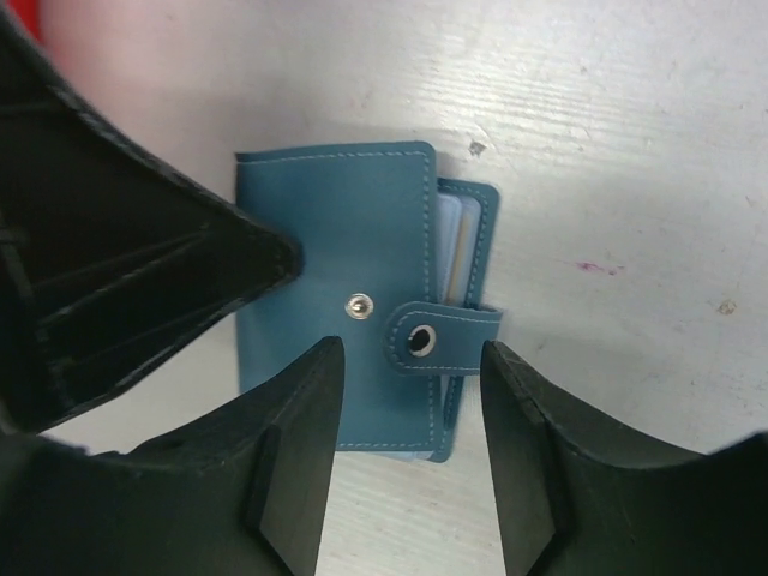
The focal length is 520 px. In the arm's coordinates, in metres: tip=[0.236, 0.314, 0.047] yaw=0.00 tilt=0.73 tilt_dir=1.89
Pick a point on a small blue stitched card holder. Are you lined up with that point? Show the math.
Small blue stitched card holder: pixel (348, 195)
Going straight down, the gripper lands at: (429, 330)
Gap right in the picture ~ -0.025 m
Gap up in the picture ~ 0.043 m
Picture right, in the arm's axes = (cos(yaw), sin(yaw)) = (cos(0.00), sin(0.00)) = (1.000, 0.000)
Picture up, in the arm's axes = (-sin(yaw), cos(yaw)) = (0.000, 1.000)
Move = gap right * picture right + gap up * picture up = -0.025 * (1.000, 0.000) + 0.043 * (0.000, 1.000) = (-0.025, 0.043) m
Target = tip + move = (0.236, 0.314) + (-0.025, 0.043) = (0.211, 0.357) m
Distance to move = sqrt((-0.025)**2 + 0.043**2) = 0.050 m
Lined up (within 0.02 m)? 0.050 >= 0.02, so no
